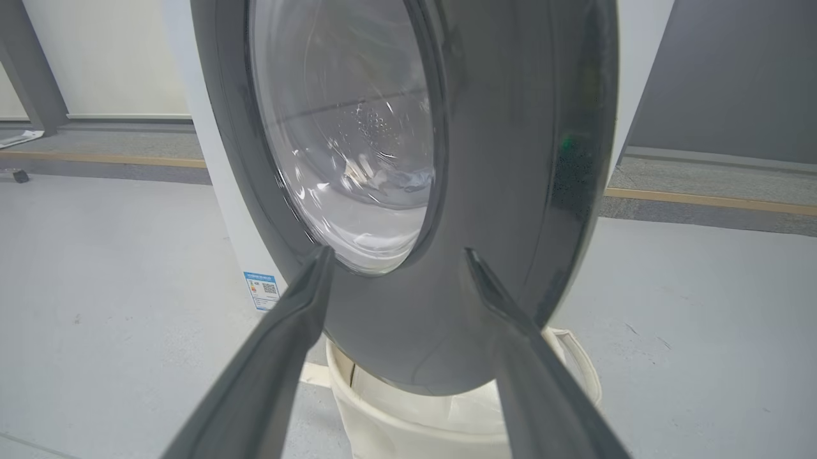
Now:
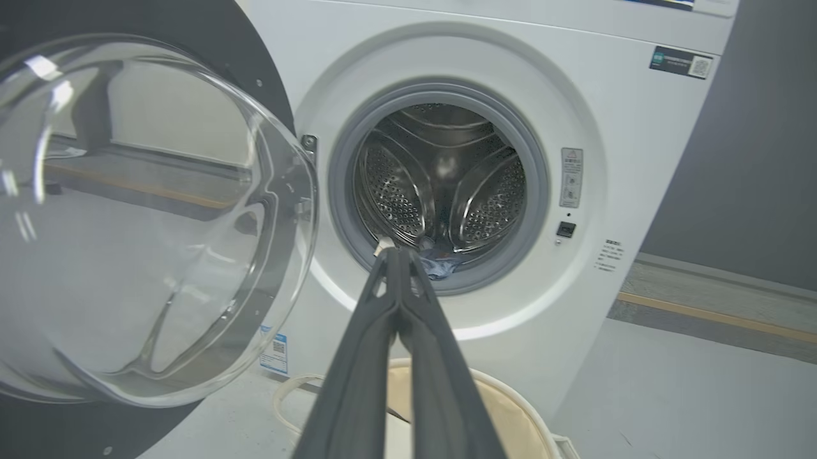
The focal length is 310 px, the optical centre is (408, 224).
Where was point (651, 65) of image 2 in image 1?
out of view
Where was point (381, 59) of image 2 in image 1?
out of view
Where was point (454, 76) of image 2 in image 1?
out of view
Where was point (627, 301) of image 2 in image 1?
[628, 198]
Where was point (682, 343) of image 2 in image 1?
[686, 232]
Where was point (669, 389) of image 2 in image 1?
[673, 277]
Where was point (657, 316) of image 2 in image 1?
[659, 209]
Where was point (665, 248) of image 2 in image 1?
[666, 138]
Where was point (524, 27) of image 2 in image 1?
out of view
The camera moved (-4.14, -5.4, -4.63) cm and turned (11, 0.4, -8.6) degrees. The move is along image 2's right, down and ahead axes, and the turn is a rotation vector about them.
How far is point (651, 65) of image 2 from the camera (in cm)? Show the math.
In image 1: out of view, so can't triangulate
Depth: about 35.6 cm
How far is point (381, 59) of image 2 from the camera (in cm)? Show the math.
In image 1: out of view, so can't triangulate
Depth: about 42.2 cm
